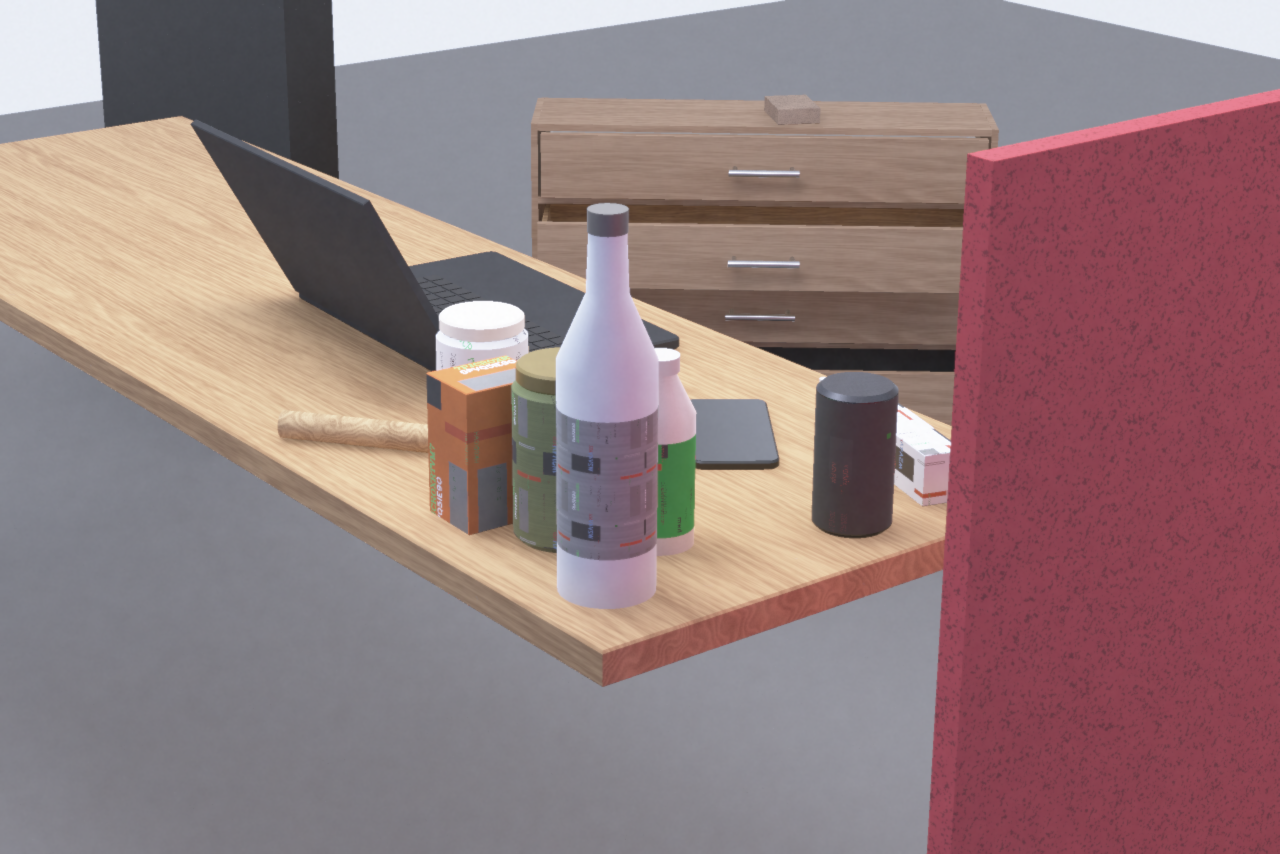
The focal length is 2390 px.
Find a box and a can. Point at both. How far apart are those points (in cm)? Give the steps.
Box: pixel (471, 444), depth ≈ 190.1 cm
Can: pixel (854, 454), depth ≈ 189.8 cm
Offset in the image plane ≈ 30.4 cm
Depth offset = 190.1 - 189.8 = 0.3 cm
Distance = sqrt(offset in the image plane^2 + depth offset^2) = sqrt(30.4^2 + 0.3^2) = 30.4 cm
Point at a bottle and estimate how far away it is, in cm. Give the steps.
Location: (607, 433)
Edges: (607, 203), (607, 608)
Span in the image = 608 - 203 = 405 px
Real span ≈ 30.7 cm
Depth = focal length * real span / span in the image = 2390 * 30.7 / 405 = 181.2 cm
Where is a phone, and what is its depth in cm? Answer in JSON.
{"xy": [734, 435], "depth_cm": 211.9}
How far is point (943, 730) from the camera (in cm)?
143.5
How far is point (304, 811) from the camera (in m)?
2.94
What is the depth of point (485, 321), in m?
2.14
